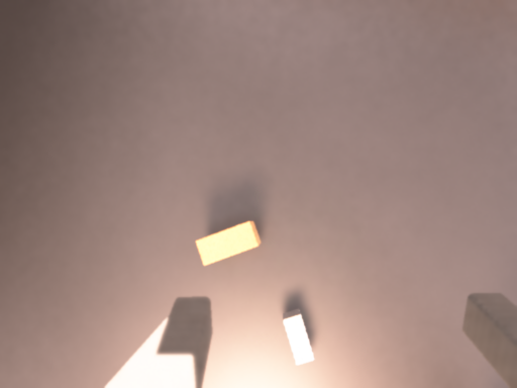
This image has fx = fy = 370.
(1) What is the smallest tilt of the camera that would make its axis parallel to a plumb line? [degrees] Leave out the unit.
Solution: 6
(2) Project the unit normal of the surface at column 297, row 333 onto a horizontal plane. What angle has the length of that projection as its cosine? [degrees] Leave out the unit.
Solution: 90
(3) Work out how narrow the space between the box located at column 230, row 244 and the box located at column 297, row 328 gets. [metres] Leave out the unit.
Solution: 0.096
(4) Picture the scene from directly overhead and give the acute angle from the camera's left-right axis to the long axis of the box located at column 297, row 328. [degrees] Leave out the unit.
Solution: 73
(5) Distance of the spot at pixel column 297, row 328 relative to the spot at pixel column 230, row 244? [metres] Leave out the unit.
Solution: 0.135
